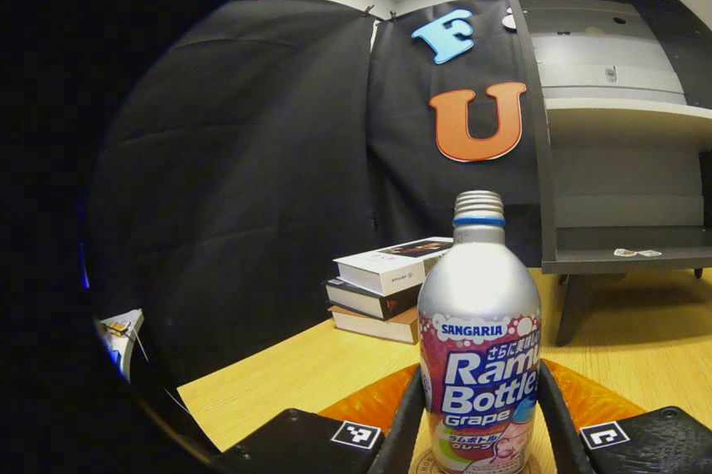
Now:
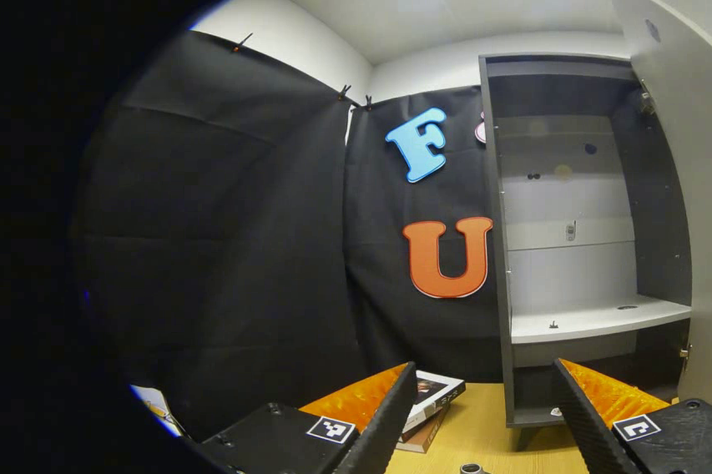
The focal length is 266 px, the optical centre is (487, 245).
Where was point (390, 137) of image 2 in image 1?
[415, 34]
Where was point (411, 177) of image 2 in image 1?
[438, 59]
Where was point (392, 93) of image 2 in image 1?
[416, 7]
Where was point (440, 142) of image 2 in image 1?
[467, 31]
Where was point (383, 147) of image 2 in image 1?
[409, 43]
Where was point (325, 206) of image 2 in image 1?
[349, 91]
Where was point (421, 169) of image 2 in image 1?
[448, 52]
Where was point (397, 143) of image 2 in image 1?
[423, 37]
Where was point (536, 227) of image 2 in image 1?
[571, 77]
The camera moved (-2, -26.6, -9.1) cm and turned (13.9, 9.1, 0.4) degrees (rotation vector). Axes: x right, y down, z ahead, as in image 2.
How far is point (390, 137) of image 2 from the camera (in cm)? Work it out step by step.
Same point in image 1: (415, 34)
Lens distortion: too large to triangulate
Estimated depth ≈ 94.4 cm
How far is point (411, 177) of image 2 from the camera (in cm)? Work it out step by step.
Same point in image 1: (438, 59)
Lens distortion: too large to triangulate
Estimated depth ≈ 91.6 cm
